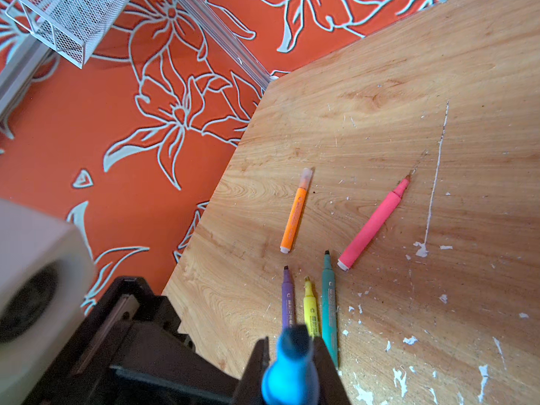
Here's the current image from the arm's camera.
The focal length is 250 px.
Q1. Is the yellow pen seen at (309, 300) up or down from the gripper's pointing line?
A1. Down.

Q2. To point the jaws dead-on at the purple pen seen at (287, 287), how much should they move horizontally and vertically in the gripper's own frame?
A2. 0.1 centimetres to the left, 15.3 centimetres down.

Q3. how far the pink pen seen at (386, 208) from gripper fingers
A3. 22.0 centimetres.

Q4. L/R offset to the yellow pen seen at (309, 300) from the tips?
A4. 2.6 centimetres to the right.

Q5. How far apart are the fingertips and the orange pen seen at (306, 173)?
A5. 33.8 centimetres.

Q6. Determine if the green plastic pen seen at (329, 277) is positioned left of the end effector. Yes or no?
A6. No.

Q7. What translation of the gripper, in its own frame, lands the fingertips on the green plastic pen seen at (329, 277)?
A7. 4.9 centimetres to the right, 11.3 centimetres down, 16.6 centimetres forward.

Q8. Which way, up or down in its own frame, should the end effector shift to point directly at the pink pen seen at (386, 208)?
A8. Down.

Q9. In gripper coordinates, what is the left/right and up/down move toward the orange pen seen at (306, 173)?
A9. 3.3 centimetres to the right, 5.4 centimetres down.

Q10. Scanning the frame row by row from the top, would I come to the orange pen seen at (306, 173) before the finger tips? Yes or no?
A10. Yes.

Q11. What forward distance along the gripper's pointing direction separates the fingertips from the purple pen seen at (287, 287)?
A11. 19.1 centimetres.

